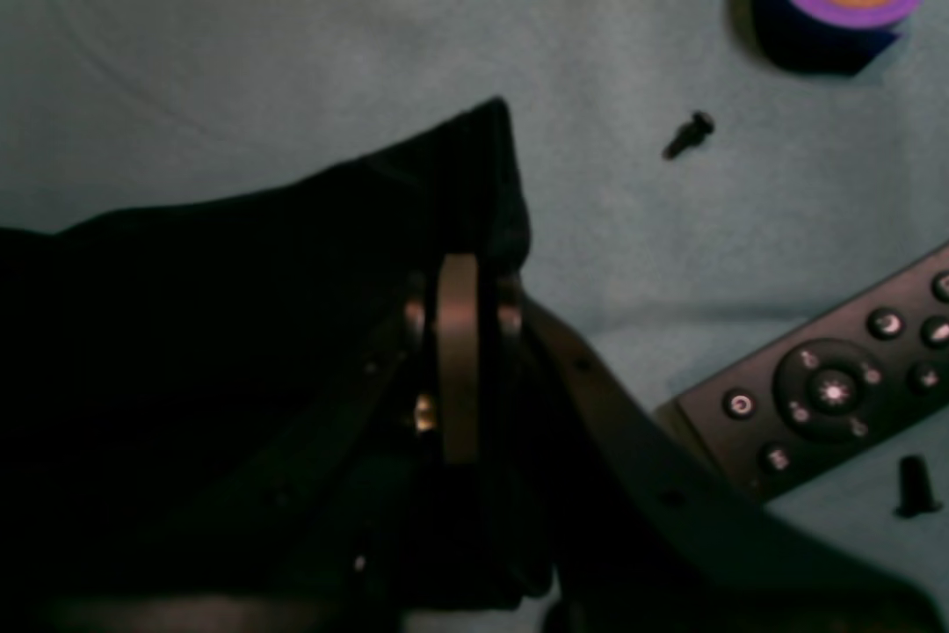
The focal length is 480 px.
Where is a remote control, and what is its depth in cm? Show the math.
Location: (863, 372)
Endpoints: (846, 301), (918, 421)
Size in the image = √((918 − 846)² + (421 − 301)²) = 140 px
Physical size ≈ 4.1 cm
Distance = focal length × physical size / size in the image = 480 × 4.1 / 140 = 14.1 cm
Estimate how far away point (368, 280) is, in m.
0.155
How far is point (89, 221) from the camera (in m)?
0.184
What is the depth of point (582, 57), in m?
0.173
